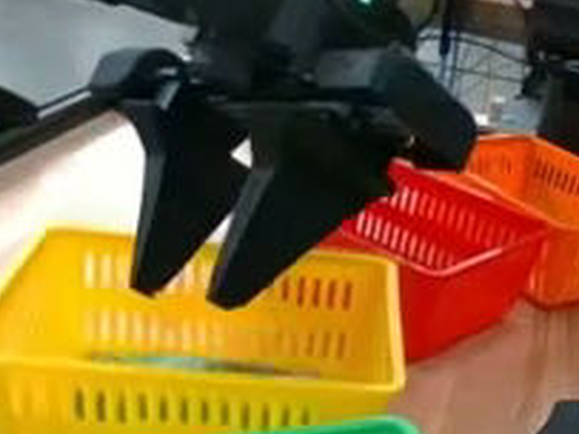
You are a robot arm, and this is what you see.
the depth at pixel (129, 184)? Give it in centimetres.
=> ~68.7 cm.
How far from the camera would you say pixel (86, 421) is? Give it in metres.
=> ~0.358 m.
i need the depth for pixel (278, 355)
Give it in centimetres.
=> ~45.3 cm.
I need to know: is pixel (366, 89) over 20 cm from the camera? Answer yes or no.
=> Yes.
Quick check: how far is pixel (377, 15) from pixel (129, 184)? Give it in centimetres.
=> ~34.0 cm.
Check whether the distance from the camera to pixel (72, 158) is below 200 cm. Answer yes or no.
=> Yes.
